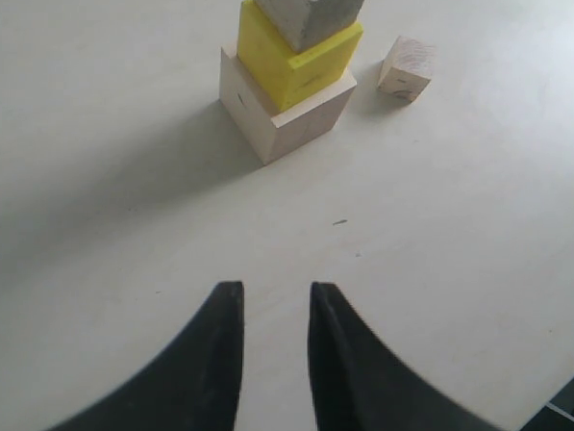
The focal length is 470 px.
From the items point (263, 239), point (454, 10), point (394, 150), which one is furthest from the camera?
point (454, 10)

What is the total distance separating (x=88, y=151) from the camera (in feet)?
1.339

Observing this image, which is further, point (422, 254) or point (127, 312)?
point (422, 254)

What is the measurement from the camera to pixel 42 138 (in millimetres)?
406

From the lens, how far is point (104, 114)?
1.378ft

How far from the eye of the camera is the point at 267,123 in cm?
36.4

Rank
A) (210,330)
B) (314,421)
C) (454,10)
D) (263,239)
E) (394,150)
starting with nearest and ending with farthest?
(210,330) → (314,421) → (263,239) → (394,150) → (454,10)

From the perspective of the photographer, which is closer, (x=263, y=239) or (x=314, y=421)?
(x=314, y=421)

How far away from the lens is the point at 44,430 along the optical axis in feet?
1.130

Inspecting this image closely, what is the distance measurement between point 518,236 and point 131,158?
0.357 metres

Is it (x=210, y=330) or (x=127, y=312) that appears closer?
(x=210, y=330)

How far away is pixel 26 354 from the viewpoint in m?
0.356

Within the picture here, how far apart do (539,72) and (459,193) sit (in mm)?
177

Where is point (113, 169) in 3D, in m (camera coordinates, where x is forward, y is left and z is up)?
(0.407, 0.150, 0.040)

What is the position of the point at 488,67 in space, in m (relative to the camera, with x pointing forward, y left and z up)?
(0.496, -0.211, 0.155)

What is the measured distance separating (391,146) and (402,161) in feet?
0.056

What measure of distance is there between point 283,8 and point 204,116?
174 mm

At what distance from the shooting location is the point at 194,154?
0.421m

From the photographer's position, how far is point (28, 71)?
1.384 feet

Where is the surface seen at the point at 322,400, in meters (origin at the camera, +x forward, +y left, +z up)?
(0.107, -0.008, -0.040)

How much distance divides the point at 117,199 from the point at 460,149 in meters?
0.321

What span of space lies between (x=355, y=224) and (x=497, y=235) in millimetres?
133

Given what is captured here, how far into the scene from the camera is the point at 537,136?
47.9 centimetres
